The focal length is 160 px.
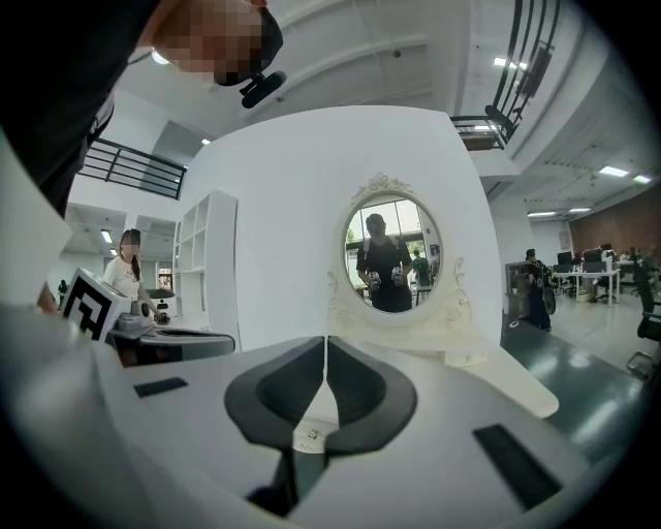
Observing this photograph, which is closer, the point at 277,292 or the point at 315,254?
the point at 315,254

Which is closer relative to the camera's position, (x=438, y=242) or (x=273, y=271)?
(x=438, y=242)

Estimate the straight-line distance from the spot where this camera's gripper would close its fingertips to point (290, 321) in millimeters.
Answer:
805

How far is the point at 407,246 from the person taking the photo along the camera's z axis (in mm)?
618

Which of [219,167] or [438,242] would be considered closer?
[438,242]

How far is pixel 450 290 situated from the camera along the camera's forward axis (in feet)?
1.711

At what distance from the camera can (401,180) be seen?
0.617m

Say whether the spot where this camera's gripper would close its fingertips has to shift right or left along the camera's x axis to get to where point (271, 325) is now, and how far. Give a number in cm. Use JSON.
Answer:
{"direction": "left", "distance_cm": 35.5}

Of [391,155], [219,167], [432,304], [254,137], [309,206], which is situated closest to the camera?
[432,304]

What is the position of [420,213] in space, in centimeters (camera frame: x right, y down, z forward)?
(38.9, -21.0, 59.2)

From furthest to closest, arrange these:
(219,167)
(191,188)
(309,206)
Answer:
(191,188) > (219,167) > (309,206)

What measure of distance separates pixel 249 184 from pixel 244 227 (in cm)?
36.7

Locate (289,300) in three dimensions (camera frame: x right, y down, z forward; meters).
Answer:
(-0.222, 0.209, 0.841)

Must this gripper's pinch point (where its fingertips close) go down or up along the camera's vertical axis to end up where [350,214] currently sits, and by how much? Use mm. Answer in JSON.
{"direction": "up", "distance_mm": 282}

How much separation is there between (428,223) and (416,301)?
327 mm

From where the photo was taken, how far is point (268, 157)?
3.353 feet

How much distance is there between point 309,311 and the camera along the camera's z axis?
78.4 centimetres

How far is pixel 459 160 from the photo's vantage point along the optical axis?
524 millimetres

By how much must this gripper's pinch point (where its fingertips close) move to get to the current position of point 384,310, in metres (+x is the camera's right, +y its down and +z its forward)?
(0.246, 0.154, 0.530)

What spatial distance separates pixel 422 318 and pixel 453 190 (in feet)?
1.851

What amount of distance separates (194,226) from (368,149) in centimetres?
139.5

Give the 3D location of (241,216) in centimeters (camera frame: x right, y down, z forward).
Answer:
(-68.7, -36.0, 109.2)

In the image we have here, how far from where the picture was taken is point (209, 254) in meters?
0.938

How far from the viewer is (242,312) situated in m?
1.024

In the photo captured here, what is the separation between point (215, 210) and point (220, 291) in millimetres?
614

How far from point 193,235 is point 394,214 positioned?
4.790 feet

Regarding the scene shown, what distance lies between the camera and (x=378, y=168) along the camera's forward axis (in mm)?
663
